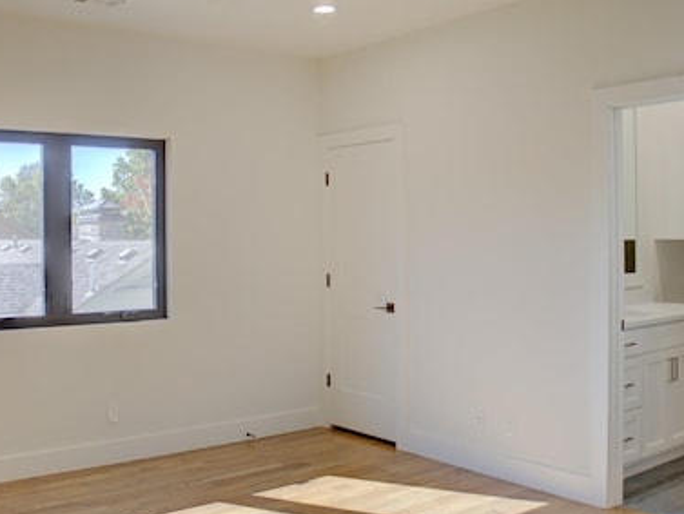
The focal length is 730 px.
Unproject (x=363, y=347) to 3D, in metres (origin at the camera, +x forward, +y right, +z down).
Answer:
(5.50, 0.15, 0.67)

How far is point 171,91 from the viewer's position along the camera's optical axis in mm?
4981

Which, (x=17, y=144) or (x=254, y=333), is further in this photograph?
(x=254, y=333)

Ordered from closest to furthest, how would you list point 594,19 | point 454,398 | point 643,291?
point 594,19, point 454,398, point 643,291

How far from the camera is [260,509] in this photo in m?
3.93

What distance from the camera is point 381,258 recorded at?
17.5ft

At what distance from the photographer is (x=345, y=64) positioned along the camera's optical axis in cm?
555

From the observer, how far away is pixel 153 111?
4898mm

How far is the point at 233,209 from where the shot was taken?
5.32 metres

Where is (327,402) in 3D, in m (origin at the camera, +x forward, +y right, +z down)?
(5.80, -0.12, 1.14)

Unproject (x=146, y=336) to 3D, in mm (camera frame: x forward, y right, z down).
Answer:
(4865, -1335, 544)

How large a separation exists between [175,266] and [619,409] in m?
2.89

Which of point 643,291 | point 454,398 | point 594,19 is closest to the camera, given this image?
point 594,19

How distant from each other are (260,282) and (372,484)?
1755 mm

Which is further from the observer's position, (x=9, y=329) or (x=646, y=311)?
(x=646, y=311)

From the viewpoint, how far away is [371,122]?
5.35m

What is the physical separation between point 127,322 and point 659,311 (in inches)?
142

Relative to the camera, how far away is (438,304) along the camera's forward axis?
4.94 metres

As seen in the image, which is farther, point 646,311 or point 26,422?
point 646,311

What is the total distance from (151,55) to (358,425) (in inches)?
122

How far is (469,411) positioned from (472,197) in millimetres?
1361

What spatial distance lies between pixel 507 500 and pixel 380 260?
6.12ft

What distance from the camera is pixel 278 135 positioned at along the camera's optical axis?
5.56 meters
